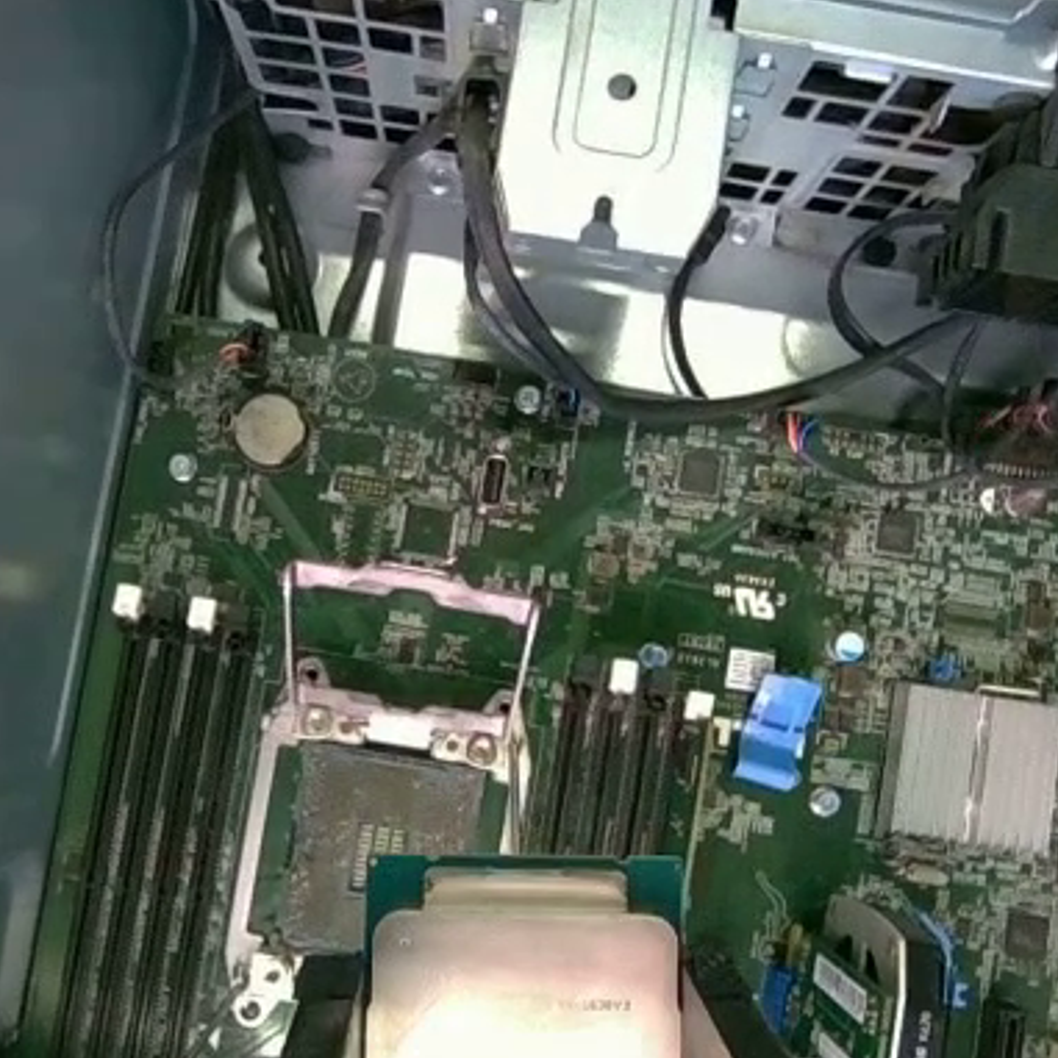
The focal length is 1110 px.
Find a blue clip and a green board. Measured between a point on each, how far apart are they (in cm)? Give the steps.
Blue clip: at (776, 737), depth ≈ 30.4 cm
Green board: at (695, 545), depth ≈ 31.3 cm
Offset across the image ≈ 5.7 cm
Depth offset = 31.3 - 30.4 = 0.9 cm
Straight-line distance = √(offset across the image² + depth offset²) = √(5.7² + 0.9²) = 5.8 cm
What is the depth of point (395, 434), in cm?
31.6
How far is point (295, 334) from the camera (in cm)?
31.9
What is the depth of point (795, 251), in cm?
33.4
